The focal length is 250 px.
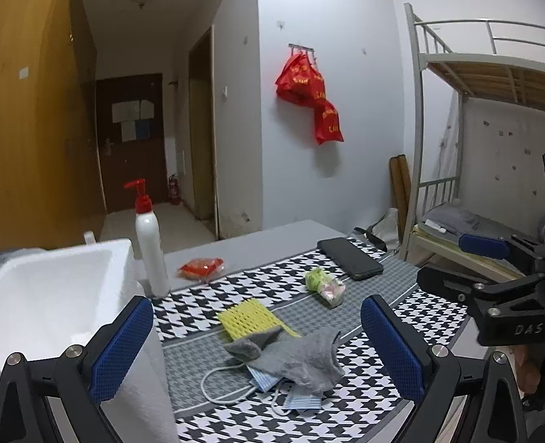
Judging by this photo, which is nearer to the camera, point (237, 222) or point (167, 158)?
point (237, 222)

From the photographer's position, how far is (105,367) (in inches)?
2.32

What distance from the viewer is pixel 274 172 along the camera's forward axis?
59.52 inches

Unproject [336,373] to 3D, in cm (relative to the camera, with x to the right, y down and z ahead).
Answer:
(6.6, 15.1, 21.3)

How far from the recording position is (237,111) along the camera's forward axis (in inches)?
62.85

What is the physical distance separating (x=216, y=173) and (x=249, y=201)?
24.58 inches

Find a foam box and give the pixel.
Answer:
(38,307)

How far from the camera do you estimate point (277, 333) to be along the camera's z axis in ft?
0.969

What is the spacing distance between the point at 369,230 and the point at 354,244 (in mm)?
1450

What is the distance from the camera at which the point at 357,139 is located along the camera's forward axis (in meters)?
1.815

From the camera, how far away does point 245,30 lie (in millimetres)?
1289

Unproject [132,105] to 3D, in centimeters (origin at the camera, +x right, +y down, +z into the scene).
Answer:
(-203.1, -172.5, 299.8)

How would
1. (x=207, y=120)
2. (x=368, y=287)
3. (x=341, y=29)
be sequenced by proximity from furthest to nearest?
(x=207, y=120)
(x=341, y=29)
(x=368, y=287)

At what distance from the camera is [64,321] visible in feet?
0.662

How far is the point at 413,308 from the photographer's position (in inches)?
14.02

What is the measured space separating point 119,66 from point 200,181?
2314mm

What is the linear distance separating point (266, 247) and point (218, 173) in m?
1.641

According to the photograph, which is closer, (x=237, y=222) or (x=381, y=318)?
(x=381, y=318)
